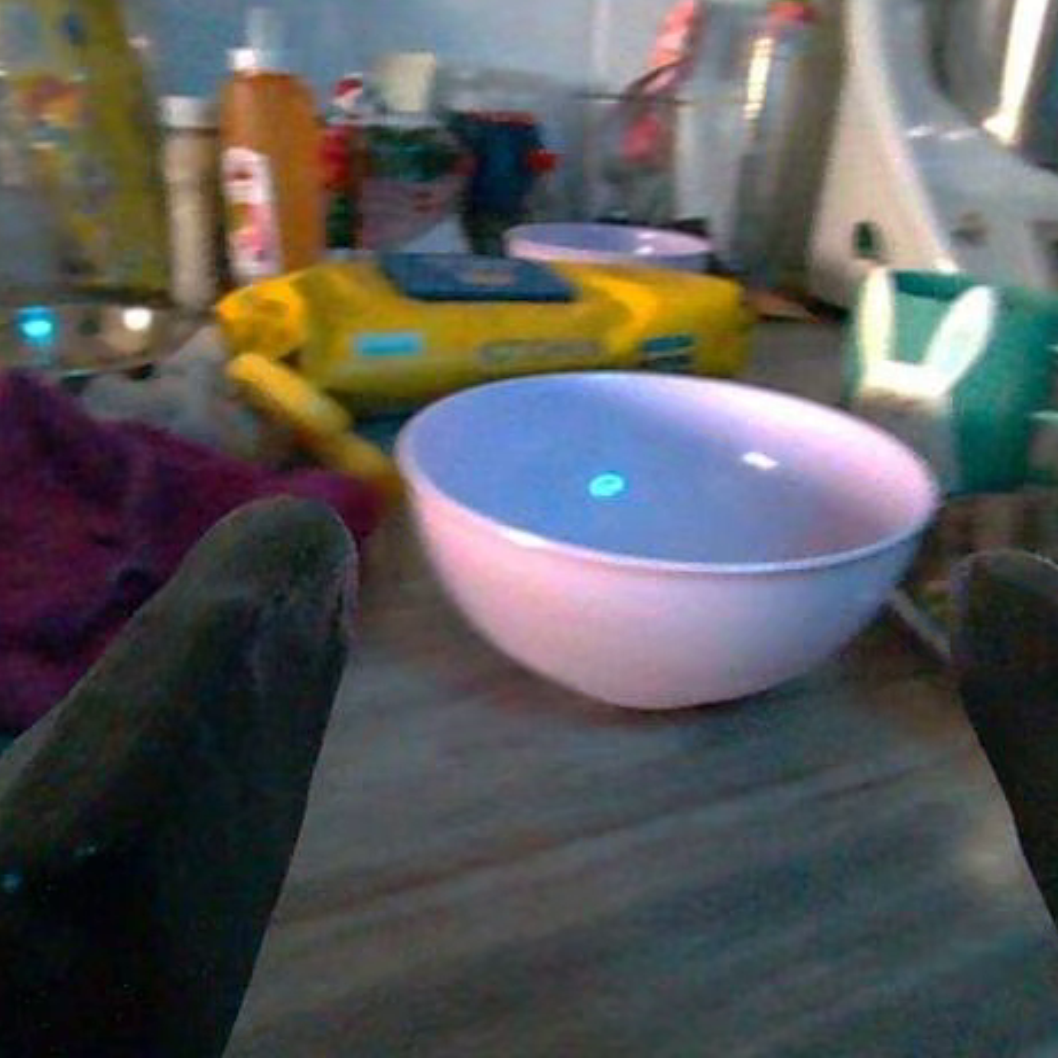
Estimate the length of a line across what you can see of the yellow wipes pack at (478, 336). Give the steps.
True span ~ 25.2 cm
Opposite edges: (226, 336), (747, 336)
Span in the image = 747 - 226 = 521 px
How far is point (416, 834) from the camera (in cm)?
19.9
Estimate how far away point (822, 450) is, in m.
0.288
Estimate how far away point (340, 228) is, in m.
0.570
